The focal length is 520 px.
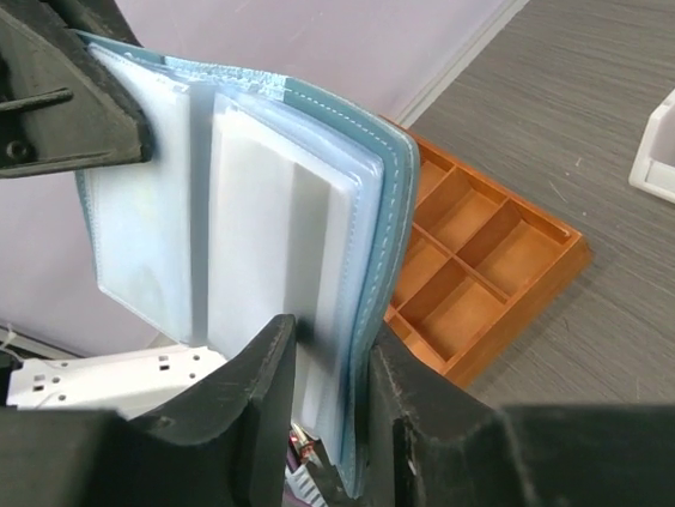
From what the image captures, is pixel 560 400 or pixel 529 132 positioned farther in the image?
pixel 529 132

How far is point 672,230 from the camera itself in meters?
0.470

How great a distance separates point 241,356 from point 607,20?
2.275 ft

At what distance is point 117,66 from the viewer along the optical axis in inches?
6.12

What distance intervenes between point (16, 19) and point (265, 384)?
14.4cm

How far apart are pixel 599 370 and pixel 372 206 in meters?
0.415

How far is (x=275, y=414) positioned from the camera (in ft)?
0.345

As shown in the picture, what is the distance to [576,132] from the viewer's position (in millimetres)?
577

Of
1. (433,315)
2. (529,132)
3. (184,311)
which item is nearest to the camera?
(184,311)

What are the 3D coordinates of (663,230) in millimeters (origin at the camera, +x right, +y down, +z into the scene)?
(300, -21, 474)

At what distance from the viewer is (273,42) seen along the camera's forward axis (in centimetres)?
67.5

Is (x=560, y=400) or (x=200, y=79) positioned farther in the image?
(x=560, y=400)

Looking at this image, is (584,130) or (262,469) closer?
(262,469)

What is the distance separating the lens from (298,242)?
133 mm

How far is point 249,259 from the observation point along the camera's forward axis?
151mm

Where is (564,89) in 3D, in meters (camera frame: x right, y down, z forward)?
(0.268, -0.194, 0.614)

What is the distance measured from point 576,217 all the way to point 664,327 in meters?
0.140

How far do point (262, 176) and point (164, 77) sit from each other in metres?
0.041

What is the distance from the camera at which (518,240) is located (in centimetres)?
54.7

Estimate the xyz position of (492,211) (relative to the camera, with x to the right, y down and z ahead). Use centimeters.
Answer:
(17.3, -4.6, 57.9)

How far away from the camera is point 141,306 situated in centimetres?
19.2

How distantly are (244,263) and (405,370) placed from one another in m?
0.070

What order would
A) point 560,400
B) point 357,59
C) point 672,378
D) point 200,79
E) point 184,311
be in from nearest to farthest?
point 200,79 → point 184,311 → point 672,378 → point 560,400 → point 357,59
